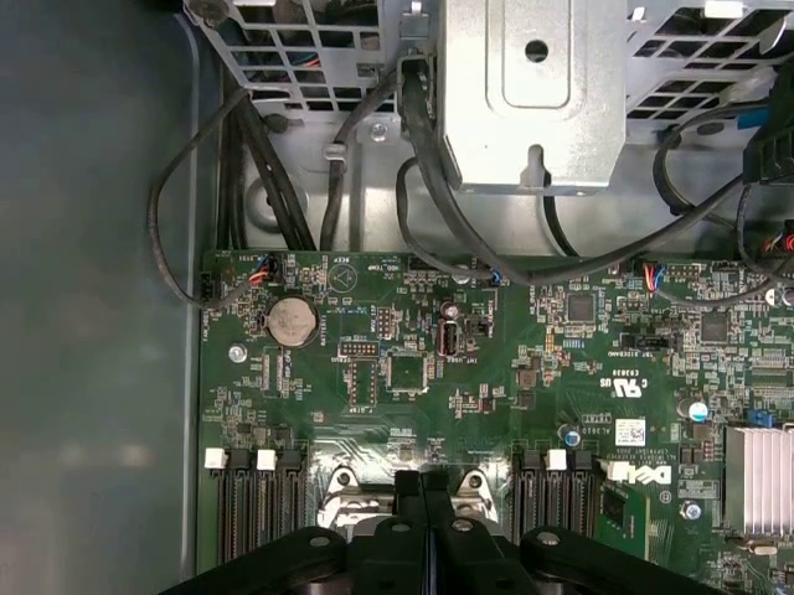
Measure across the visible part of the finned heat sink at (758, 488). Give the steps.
True size: about 4.6 cm
Edges: (758, 428), (758, 536)
Apparent size = 536 - 428 = 108 px
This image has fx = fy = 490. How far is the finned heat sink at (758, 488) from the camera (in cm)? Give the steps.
Distance from the camera = focal length * true size / apparent size = 490 * 4.6 / 108 = 20.9 cm
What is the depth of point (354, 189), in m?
0.225
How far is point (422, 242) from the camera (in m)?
0.223
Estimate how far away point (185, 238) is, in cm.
19.9
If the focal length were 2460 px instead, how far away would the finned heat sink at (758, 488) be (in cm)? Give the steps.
Distance from the camera = focal length * true size / apparent size = 2460 * 4.6 / 108 = 104.8 cm
